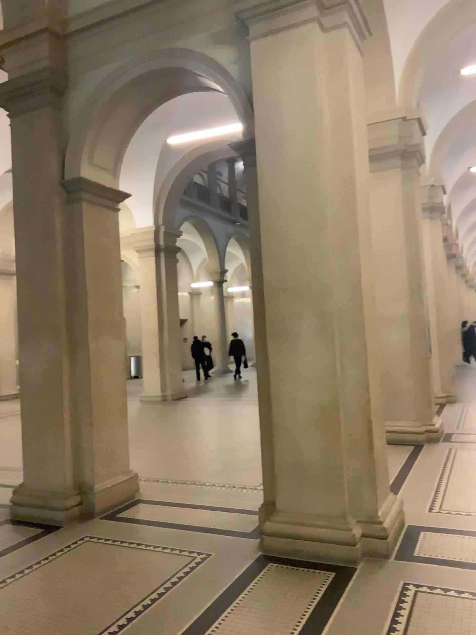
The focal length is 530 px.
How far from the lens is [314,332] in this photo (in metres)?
3.87

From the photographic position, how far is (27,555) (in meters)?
3.96

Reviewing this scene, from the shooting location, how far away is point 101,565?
3777mm

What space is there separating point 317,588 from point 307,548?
0.42m

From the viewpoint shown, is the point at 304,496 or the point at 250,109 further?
the point at 250,109

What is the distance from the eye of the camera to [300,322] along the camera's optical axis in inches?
155

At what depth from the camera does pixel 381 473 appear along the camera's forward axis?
3.97 meters

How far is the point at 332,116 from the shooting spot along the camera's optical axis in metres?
4.05

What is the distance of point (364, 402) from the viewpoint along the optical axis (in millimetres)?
3938

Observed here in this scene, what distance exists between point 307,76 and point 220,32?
101 centimetres

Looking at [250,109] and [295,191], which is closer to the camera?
[295,191]

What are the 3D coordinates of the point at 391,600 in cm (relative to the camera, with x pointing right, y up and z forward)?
(91, -170, 310)

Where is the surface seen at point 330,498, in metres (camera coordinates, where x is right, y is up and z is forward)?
(0.67, -1.36, 3.82)

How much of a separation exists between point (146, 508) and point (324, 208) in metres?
3.12

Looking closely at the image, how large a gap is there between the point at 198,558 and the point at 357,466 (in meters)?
1.33

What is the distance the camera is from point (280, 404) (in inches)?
157

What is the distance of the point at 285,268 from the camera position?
401 cm

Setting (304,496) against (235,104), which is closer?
(304,496)

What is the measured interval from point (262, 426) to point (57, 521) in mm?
2058

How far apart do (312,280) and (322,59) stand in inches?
67.3

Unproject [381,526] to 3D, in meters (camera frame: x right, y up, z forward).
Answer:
(1.07, -1.59, 3.91)
